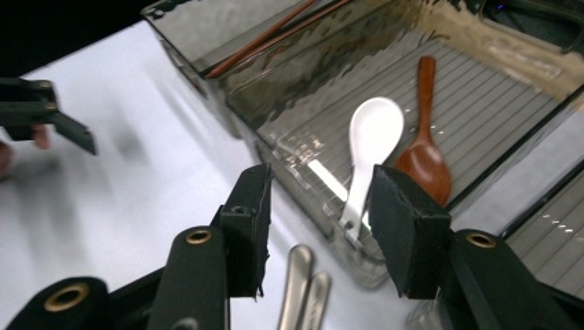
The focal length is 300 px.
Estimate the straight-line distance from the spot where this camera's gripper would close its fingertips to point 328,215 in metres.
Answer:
0.05

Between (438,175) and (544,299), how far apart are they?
0.603 feet

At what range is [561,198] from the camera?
0.703 ft

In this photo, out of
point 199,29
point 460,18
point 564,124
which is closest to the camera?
point 564,124

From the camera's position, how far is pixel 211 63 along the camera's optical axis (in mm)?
362

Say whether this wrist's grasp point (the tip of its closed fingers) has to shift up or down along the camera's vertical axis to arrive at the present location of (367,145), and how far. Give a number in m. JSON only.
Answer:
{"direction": "up", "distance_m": 0.023}

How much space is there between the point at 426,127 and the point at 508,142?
0.220ft

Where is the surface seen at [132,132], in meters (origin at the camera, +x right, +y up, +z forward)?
(-0.171, 0.035, 0.321)

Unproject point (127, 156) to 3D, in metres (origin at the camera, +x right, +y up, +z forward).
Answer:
(-0.167, 0.009, 0.303)

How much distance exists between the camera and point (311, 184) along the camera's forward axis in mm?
252

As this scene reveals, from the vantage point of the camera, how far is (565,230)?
20.3 centimetres

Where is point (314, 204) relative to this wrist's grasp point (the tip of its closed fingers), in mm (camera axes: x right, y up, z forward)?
(4, -15, 52)

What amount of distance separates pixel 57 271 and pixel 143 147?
0.13m

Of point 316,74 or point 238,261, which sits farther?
point 316,74

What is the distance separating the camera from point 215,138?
0.30 m

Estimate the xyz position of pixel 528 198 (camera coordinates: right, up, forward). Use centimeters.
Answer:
(17.4, -2.5, 21.9)

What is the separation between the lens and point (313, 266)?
213mm

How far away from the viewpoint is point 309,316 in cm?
19.4

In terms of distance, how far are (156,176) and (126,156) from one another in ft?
0.16

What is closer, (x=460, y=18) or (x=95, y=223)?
(x=95, y=223)

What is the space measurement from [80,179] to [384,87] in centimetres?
31.7

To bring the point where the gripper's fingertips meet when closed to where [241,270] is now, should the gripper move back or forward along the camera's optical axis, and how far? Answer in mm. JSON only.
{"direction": "back", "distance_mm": 40}

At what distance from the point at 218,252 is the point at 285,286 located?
161mm

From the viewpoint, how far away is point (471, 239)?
6.6 cm

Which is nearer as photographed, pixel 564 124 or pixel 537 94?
pixel 564 124

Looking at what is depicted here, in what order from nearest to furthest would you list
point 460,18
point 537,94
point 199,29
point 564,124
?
point 564,124 → point 537,94 → point 460,18 → point 199,29

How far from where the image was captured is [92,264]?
0.24 m
